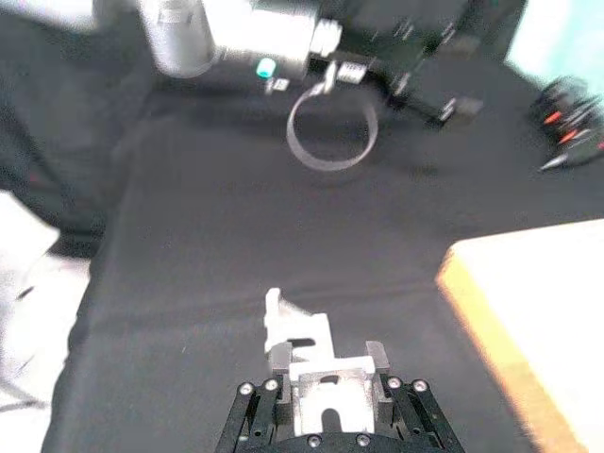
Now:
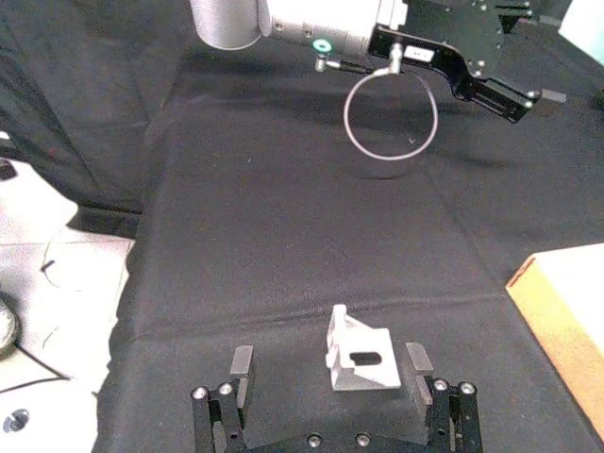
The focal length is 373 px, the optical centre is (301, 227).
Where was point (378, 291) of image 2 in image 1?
[319, 284]
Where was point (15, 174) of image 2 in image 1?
out of view
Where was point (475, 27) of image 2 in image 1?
[399, 49]
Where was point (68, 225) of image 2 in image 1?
[49, 251]
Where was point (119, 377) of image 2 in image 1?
[73, 367]
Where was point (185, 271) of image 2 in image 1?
[141, 271]
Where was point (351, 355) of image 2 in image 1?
[289, 340]
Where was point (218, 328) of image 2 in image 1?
[169, 320]
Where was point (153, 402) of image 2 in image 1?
[104, 386]
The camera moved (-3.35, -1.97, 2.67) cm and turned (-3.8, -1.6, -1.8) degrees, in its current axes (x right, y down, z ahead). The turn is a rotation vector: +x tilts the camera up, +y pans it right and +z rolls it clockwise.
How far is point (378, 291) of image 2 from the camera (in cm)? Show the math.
Same point in image 1: (319, 284)
Lens distortion: small
Corrected for the turn = (319, 284) rotated by (3.8, 1.6, 1.8) degrees = (328, 260)
Disparity in x = 328 - 378 = -50 px
Pixels from centre = 328 - 301 = 27 px
Depth = (focal length × move right - pixels from centre × move ahead) / disparity = (373 × (-3.35) - 27 × 2.67) / (-50) = (-1249.55 - 72.09) / (-50) = -1321.64 / (-50) = 26.4 cm
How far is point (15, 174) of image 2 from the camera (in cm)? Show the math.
Same point in image 1: out of view, so can't triangulate
Estimated depth ≈ 136.4 cm
